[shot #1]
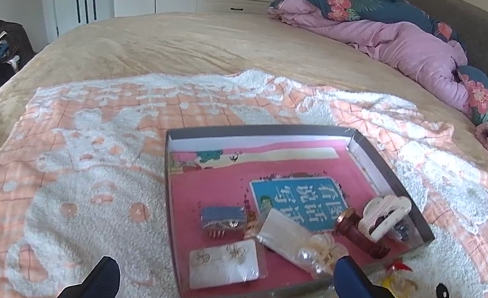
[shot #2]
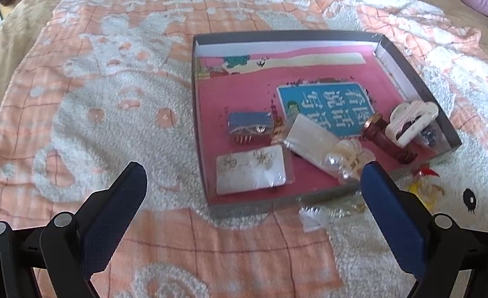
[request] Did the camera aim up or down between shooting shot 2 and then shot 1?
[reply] up
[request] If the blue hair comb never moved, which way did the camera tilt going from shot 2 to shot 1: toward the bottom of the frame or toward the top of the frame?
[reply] toward the top of the frame
